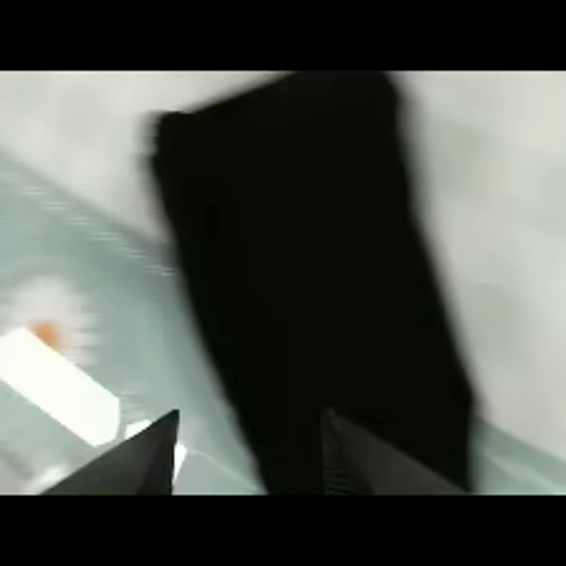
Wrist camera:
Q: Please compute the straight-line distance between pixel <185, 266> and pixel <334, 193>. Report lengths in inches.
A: 5.3 inches.
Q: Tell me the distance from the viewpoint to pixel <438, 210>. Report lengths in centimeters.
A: 37.8 centimeters.
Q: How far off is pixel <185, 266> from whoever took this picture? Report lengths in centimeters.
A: 46.4 centimeters.
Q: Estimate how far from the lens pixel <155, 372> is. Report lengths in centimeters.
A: 50.1 centimeters.
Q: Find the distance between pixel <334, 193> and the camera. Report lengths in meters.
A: 0.404 meters.
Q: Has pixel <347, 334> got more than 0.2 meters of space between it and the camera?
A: Yes.
